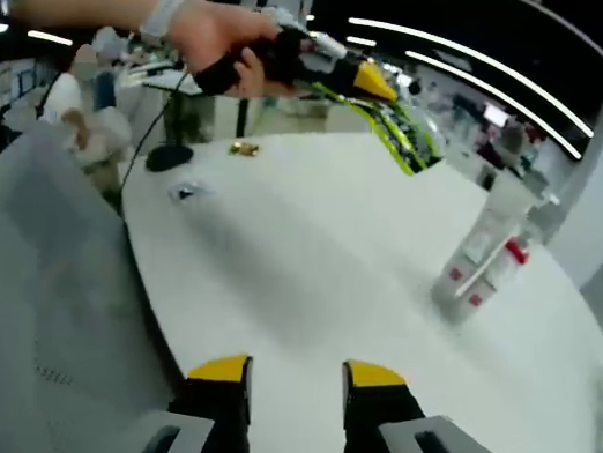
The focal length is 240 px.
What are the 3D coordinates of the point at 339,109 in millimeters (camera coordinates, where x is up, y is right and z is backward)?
(1437, 459, -2726)

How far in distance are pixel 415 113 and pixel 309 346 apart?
0.809ft

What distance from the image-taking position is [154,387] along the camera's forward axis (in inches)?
5.75

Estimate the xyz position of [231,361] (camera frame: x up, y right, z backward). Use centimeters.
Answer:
(-5.6, -2.9, -8.8)

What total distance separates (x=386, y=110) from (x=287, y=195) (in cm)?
23.8

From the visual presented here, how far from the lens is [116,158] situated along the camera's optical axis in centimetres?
110.2

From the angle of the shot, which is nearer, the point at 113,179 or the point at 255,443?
the point at 255,443

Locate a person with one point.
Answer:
(83,109)

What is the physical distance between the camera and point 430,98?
409.4 cm

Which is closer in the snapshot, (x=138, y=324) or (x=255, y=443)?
(x=255, y=443)

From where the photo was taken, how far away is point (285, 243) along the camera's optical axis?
0.319 m

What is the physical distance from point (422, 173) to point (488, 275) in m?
0.548

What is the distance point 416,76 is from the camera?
13.329 feet

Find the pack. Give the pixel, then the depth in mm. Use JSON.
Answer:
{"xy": [397, 134], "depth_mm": 195}

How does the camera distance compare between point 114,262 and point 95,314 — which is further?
point 114,262

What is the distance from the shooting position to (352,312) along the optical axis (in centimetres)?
25.7

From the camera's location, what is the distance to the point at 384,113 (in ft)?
0.644

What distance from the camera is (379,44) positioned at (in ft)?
13.211

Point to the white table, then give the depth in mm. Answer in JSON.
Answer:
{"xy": [303, 247], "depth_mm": 318}

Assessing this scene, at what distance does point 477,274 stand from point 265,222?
289mm
